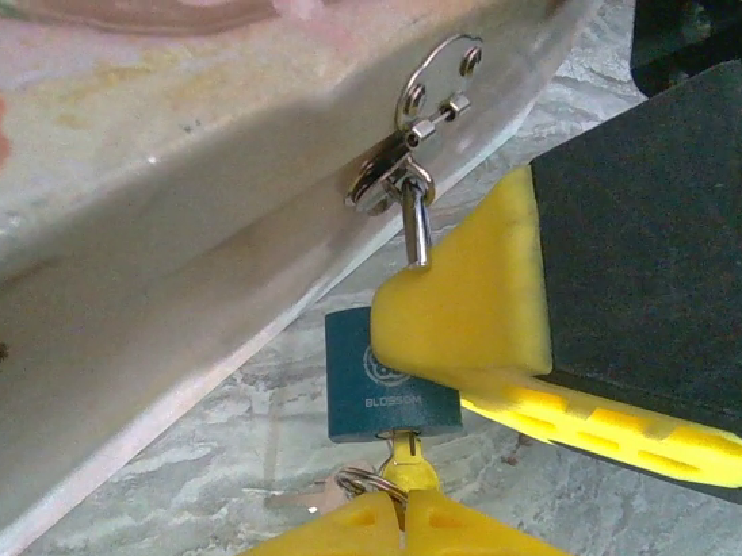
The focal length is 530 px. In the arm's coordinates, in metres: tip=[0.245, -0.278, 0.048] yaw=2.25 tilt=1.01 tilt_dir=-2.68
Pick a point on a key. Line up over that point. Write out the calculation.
Key: pixel (412, 467)
Going straight down, the gripper lands at: (356, 548)
Gap right in the image ≈ 0.001 m
Gap up in the image ≈ 0.009 m
Image right, in the arm's axes = (cos(yaw), sin(yaw)) = (cos(2.25), sin(2.25)) = (-0.628, 0.778)
Image up, in the arm's axes = (-sin(yaw), cos(yaw)) = (-0.778, -0.628)
Move = gap right * image right + gap up * image up = 0.001 * (-0.628, 0.778) + 0.009 * (-0.778, -0.628) = (-0.008, -0.005) m
Goal = tip + move = (0.245, -0.278) + (-0.008, -0.005) = (0.237, -0.283) m
Length of the move = sqrt((-0.008)^2 + (-0.005)^2) = 0.009 m
Lined up already (within 0.02 m)? 0.009 < 0.02, so yes
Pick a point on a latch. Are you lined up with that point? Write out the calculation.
Latch: pixel (396, 168)
Going straight down, the gripper lands at: (356, 548)
Gap right in the image ≈ -0.009 m, after correcting for the viewing angle (in raw pixels, the point is right of the landing spot)
Gap up in the image ≈ 0.059 m
Image right, in the arm's axes = (cos(yaw), sin(yaw)) = (cos(2.25), sin(2.25)) = (-0.628, 0.778)
Image up, in the arm's axes = (-sin(yaw), cos(yaw)) = (-0.778, -0.628)
Move = gap right * image right + gap up * image up = -0.009 * (-0.628, 0.778) + 0.059 * (-0.778, -0.628) = (-0.040, -0.044) m
Goal = tip + move = (0.245, -0.278) + (-0.040, -0.044) = (0.205, -0.322) m
Length of the move = sqrt((-0.040)^2 + (-0.044)^2) = 0.059 m
Lined up (within 0.02 m)? 0.059 >= 0.02, so no
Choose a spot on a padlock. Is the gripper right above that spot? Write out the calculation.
Padlock: pixel (368, 392)
Going straight down, the gripper lands at: (356, 548)
Gap right in the image ≈ -0.008 m, after correcting for the viewing angle (in raw pixels, the point is right of the landing spot)
Gap up in the image ≈ 0.020 m
Image right, in the arm's axes = (cos(yaw), sin(yaw)) = (cos(2.25), sin(2.25)) = (-0.628, 0.778)
Image up, in the arm's axes = (-sin(yaw), cos(yaw)) = (-0.778, -0.628)
Move = gap right * image right + gap up * image up = -0.008 * (-0.628, 0.778) + 0.020 * (-0.778, -0.628) = (-0.011, -0.019) m
Goal = tip + move = (0.245, -0.278) + (-0.011, -0.019) = (0.234, -0.297) m
Length of the move = sqrt((-0.011)^2 + (-0.019)^2) = 0.022 m
Lined up (within 0.02 m)? 0.022 >= 0.02, so no
